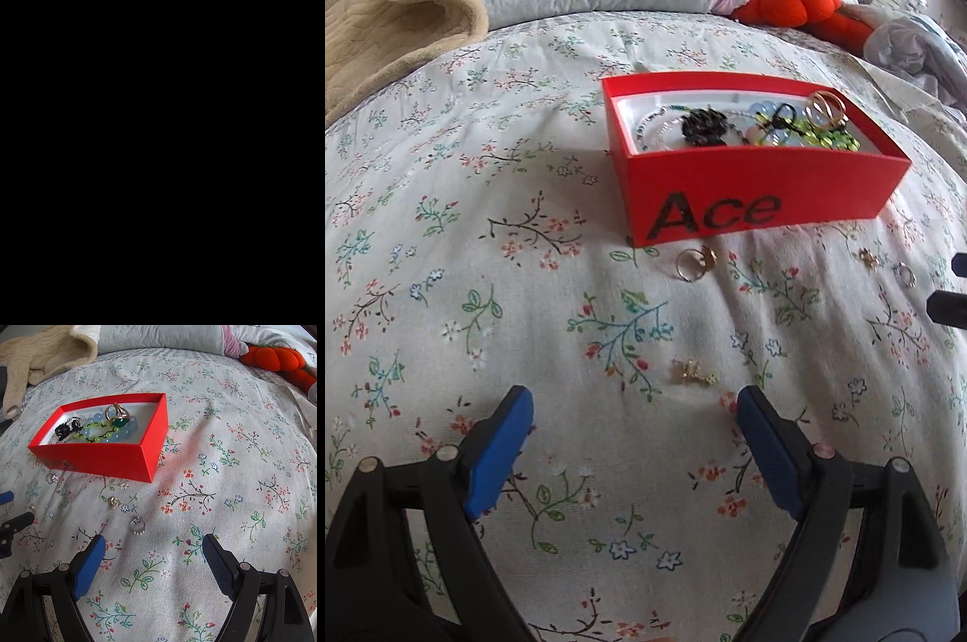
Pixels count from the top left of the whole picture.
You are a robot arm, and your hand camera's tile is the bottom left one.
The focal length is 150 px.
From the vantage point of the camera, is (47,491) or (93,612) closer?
(93,612)

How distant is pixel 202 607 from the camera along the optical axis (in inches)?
3.71

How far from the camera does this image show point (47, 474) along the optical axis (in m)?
0.188

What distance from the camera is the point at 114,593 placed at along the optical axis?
4.00 inches

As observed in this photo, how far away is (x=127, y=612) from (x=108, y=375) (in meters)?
0.508

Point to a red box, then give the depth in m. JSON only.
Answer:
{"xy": [105, 458], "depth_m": 0.137}

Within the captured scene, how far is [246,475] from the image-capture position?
160mm

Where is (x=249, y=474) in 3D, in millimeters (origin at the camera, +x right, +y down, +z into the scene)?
(112, -14, 161)

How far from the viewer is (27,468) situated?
19.5 centimetres

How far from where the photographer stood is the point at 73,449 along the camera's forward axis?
0.132 m

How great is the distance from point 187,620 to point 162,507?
11.3 cm

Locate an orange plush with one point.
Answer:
(275, 359)

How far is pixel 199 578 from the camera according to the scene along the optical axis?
0.365 feet

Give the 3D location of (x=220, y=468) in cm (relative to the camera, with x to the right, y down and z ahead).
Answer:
(7.2, -1.8, 16.6)

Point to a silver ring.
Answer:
(138, 525)

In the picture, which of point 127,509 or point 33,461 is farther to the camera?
point 33,461

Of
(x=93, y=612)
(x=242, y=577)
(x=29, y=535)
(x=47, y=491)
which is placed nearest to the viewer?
(x=242, y=577)

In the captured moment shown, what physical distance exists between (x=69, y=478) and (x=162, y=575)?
164 millimetres

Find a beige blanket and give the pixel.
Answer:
[44,354]

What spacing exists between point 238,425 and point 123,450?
0.619 ft

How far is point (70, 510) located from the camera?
150 millimetres
